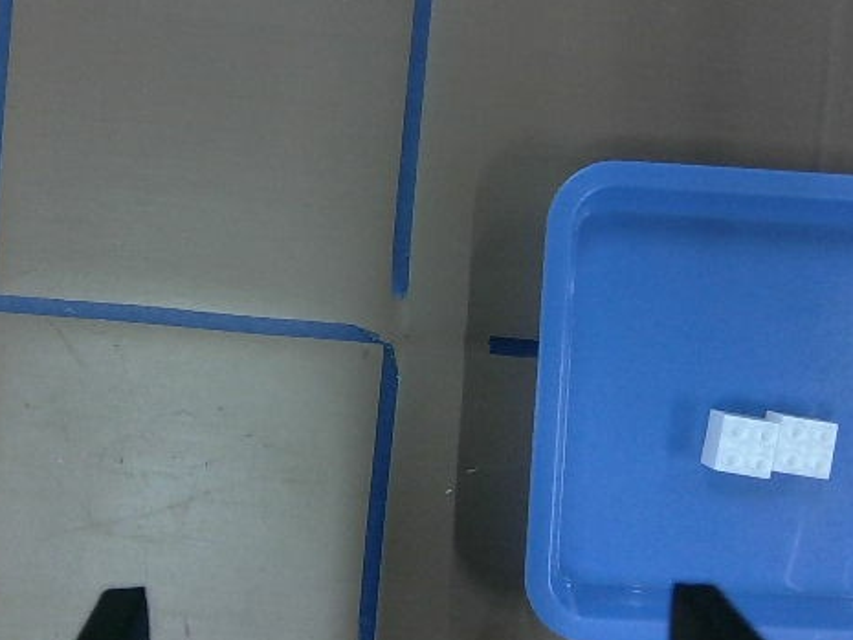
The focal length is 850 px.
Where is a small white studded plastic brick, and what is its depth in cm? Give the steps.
Position in the image: (740, 442)
Opposite edges: (735, 472), (745, 416)
Apparent span = sqrt((745 - 735)^2 + (472 - 416)^2) = 57 px
Physical span: about 3.2 cm
Depth = focal length * physical span / apparent span = 850 * 3.2 / 57 = 47.7 cm
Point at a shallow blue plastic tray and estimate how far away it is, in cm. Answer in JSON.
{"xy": [707, 286], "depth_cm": 49.5}
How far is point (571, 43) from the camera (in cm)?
49.4
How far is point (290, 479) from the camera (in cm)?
49.9
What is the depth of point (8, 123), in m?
0.494
